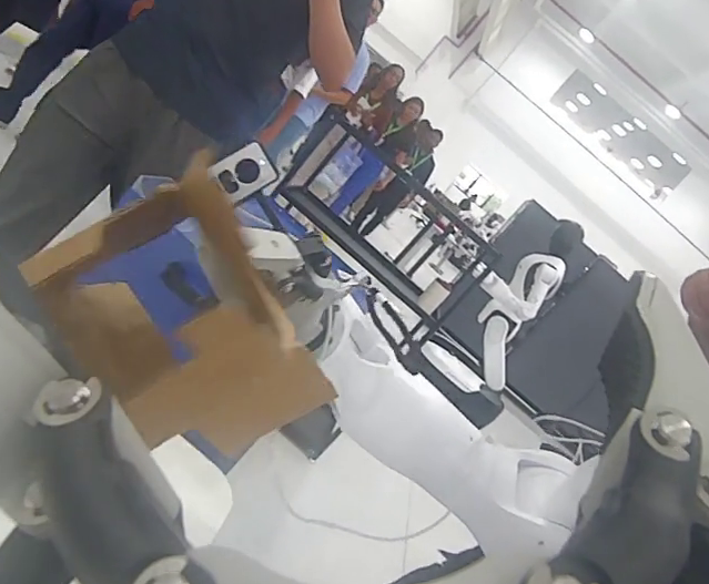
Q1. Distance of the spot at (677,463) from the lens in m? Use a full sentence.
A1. The spot at (677,463) is at a depth of 0.075 m.

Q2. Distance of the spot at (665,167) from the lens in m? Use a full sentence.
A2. The spot at (665,167) is at a depth of 6.344 m.

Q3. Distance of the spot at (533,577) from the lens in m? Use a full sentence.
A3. The spot at (533,577) is at a depth of 0.062 m.

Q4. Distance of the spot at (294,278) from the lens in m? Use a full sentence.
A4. The spot at (294,278) is at a depth of 0.314 m.

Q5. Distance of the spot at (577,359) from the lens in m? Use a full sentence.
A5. The spot at (577,359) is at a depth of 4.039 m.

